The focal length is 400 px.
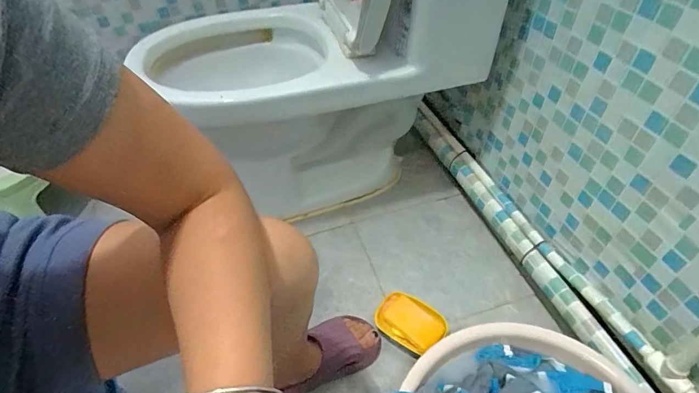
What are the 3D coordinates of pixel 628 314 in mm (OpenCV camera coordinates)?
(455, 191, 642)

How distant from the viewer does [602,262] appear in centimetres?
67.6

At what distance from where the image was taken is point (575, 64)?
631mm

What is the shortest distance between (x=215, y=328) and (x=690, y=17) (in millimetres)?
589

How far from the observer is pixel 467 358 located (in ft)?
2.043

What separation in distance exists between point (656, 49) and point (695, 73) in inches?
2.28

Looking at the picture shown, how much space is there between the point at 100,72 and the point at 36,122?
0.042m

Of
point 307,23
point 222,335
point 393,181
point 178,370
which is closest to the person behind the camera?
point 222,335

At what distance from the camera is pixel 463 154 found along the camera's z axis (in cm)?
97.4

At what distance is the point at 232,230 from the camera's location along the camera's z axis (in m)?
0.288

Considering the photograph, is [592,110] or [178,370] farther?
[178,370]

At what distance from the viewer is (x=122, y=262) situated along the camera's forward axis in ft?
1.284

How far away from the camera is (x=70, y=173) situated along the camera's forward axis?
0.252m

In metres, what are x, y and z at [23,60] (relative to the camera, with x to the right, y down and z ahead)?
(-0.151, -0.063, 0.185)

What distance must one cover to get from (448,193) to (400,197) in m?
0.120

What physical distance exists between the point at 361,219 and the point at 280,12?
1.700 ft

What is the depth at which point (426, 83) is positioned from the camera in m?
0.672

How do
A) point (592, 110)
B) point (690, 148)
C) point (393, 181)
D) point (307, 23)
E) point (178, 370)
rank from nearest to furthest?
point (690, 148) → point (592, 110) → point (178, 370) → point (307, 23) → point (393, 181)

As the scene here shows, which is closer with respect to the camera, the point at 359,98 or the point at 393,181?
the point at 359,98

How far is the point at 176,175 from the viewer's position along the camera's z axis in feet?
0.894

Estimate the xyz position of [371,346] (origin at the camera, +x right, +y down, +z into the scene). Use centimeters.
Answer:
(4.0, 27.7, 72.6)

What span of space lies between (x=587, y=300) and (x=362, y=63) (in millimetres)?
563

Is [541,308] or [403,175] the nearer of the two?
[541,308]
